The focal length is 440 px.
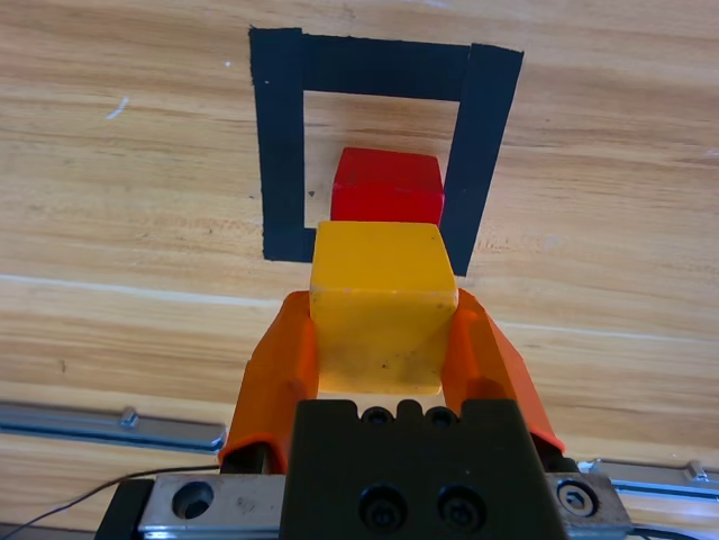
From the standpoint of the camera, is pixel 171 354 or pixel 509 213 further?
pixel 171 354

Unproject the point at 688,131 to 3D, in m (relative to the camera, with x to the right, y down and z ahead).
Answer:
(0.131, -0.059, 0.174)

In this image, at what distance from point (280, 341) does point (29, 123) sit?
0.543ft

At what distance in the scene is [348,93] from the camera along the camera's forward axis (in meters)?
0.174

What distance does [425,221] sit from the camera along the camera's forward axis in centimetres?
15.9

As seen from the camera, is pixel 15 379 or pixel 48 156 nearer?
pixel 48 156

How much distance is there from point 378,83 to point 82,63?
0.118 meters

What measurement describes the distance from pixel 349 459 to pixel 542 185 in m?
0.161

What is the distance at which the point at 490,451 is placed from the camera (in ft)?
0.234

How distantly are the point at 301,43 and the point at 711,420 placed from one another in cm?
31.8

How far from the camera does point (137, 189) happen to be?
20.5 centimetres

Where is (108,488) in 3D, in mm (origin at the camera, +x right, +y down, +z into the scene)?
(-212, 177, 368)

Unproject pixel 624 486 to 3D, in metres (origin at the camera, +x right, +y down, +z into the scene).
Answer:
(0.179, 0.140, 0.294)

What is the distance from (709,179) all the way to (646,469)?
0.702 feet

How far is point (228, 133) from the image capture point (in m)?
0.186

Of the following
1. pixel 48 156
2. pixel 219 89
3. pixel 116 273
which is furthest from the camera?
pixel 116 273

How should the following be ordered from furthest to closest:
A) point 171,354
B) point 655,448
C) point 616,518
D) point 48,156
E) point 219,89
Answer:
1. point 655,448
2. point 171,354
3. point 48,156
4. point 219,89
5. point 616,518

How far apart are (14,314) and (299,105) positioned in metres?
0.217

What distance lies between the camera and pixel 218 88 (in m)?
0.176

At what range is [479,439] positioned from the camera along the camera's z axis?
0.074m

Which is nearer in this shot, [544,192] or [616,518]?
[616,518]

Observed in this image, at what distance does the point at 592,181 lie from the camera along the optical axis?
0.188m

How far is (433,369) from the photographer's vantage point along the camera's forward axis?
0.138m
